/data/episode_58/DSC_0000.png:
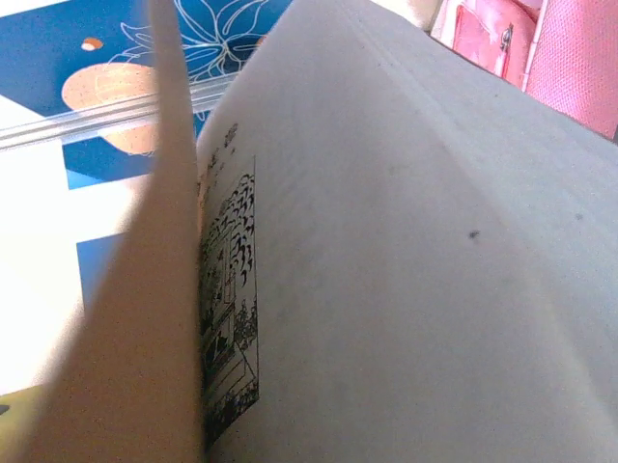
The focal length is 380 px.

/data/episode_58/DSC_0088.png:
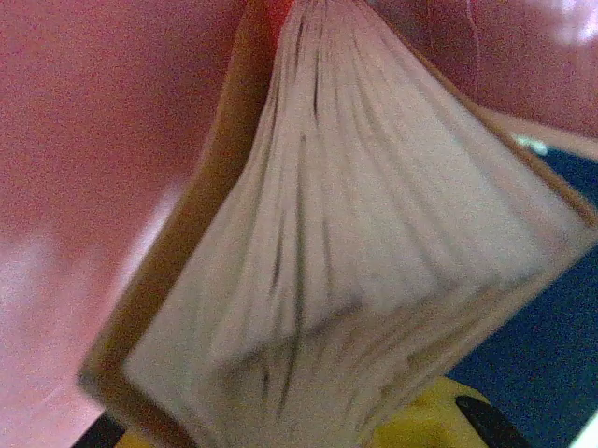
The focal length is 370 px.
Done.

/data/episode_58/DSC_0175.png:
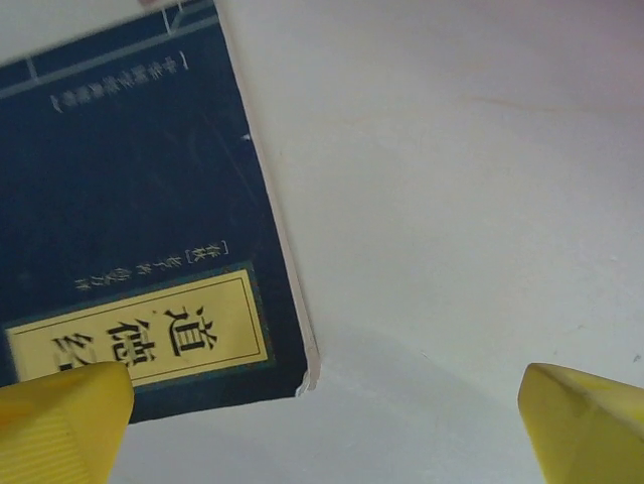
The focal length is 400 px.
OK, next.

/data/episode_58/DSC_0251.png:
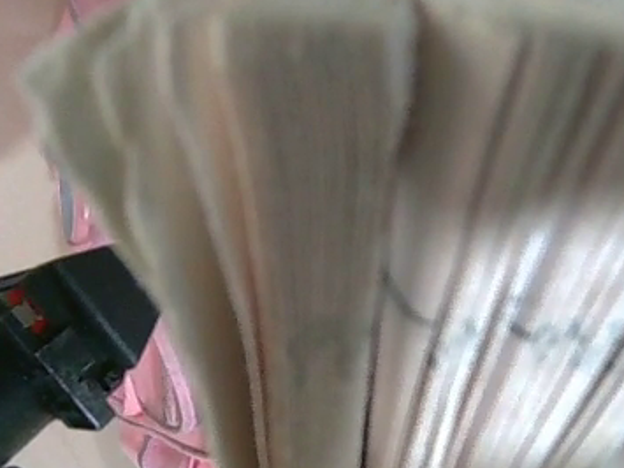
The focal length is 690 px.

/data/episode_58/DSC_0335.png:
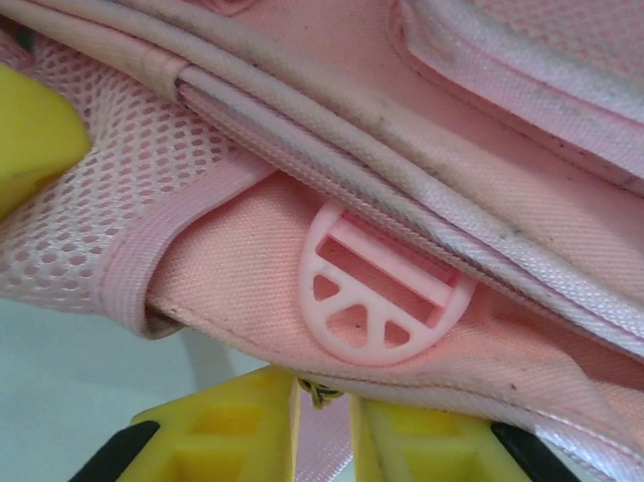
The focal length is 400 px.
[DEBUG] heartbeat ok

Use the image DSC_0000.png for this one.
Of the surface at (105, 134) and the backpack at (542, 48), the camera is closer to the backpack at (542, 48).
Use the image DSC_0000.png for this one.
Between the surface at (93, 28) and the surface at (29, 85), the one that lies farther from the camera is the surface at (29, 85).
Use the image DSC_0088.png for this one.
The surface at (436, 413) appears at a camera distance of 2.3 in.
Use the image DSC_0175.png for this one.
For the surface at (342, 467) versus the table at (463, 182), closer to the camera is the table at (463, 182).
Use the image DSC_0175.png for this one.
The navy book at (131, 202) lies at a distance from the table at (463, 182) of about 4.4 in.
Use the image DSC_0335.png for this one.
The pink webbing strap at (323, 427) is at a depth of 6.1 in.
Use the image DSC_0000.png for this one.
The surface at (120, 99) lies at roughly 28.2 in from the camera.
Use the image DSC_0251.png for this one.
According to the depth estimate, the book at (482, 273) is 2.0 in from the camera.
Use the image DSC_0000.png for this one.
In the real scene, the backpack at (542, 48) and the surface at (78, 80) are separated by 27.3 in, point to point.
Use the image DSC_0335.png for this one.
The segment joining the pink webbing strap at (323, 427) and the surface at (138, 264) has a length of 4.5 in.
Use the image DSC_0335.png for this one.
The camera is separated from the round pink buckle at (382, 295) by 2.8 in.
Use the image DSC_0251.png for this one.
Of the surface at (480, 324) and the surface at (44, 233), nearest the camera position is the surface at (480, 324).
